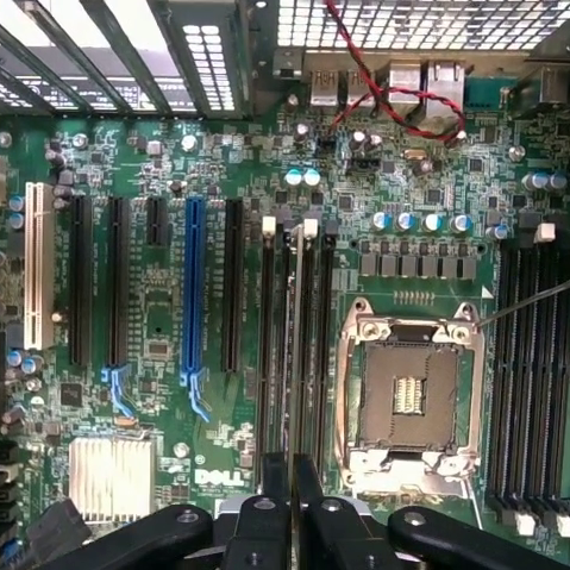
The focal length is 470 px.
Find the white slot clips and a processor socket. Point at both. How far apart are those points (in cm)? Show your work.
White slot clips: pixel (312, 226), depth ≈ 23.0 cm
Processor socket: pixel (408, 387), depth ≈ 25.0 cm
Difference in the image plane ≈ 9.9 cm
Depth difference = 25.0 - 23.0 = 2.0 cm
Distance = √(difference in the image plane² + depth difference²) = √(9.9² + 2.0²) = 10.1 cm
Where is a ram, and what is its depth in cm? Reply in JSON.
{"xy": [294, 345], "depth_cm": 24.8}
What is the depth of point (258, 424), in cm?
25.3
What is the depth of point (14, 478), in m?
0.260
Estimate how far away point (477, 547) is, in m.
0.084
